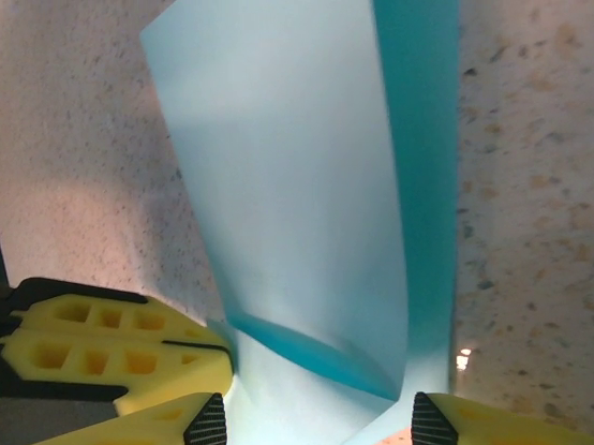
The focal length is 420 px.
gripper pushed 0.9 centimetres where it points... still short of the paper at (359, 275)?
yes
